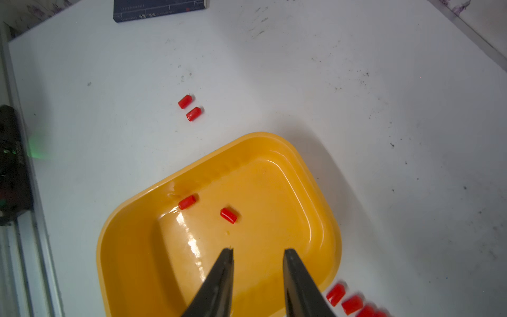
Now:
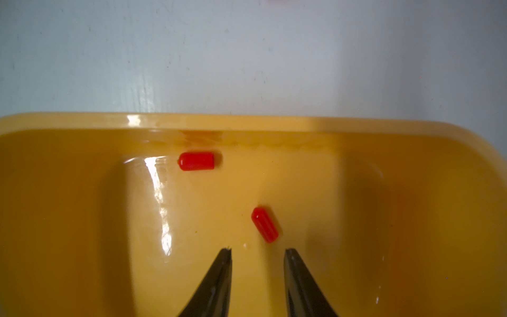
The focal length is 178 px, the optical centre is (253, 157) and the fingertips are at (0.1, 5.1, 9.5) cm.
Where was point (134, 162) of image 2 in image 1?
[161, 218]
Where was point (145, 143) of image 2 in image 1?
[162, 204]
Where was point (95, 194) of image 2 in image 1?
[148, 241]
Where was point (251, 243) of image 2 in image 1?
[228, 230]
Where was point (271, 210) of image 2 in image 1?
[230, 207]
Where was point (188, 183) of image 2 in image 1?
[187, 215]
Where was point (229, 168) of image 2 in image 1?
[203, 198]
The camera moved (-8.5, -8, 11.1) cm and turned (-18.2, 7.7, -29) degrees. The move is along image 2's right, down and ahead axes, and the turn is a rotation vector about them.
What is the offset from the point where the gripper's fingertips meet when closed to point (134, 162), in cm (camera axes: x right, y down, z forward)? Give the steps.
In image 1: (161, 218)
Lens distortion: small, but non-square pixels can throw off triangulation
Depth ≈ 12.4 cm
Right of the camera = (x − centre x) × depth ÷ focal length = (134 − 253) × 12.4 ÷ 178 = -8.3 cm
Down from the camera = (y − centre y) × depth ÷ focal length = (162 − 157) × 12.4 ÷ 178 = 0.3 cm
Offset = (right, down, depth) − fingertips = (-8.3, 0.3, 12.4) − (0.1, 5.1, 9.5) = (-8.4, -4.8, 2.9) cm
Is that point where the fingertips would close? no
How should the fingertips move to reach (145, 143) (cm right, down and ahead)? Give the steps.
In image 1: (162, 204)
Lens distortion: small, but non-square pixels can throw off triangulation
Depth ≈ 11.7 cm
Right of the camera = (x − centre x) × depth ÷ focal length = (145 − 253) × 11.7 ÷ 178 = -7.1 cm
Down from the camera = (y − centre y) × depth ÷ focal length = (143 − 157) × 11.7 ÷ 178 = -0.9 cm
Offset = (right, down, depth) − fingertips = (-7.1, -0.9, 11.7) − (0.1, 5.1, 9.5) = (-7.2, -6.0, 2.2) cm
Is that point where the fingertips would close? no
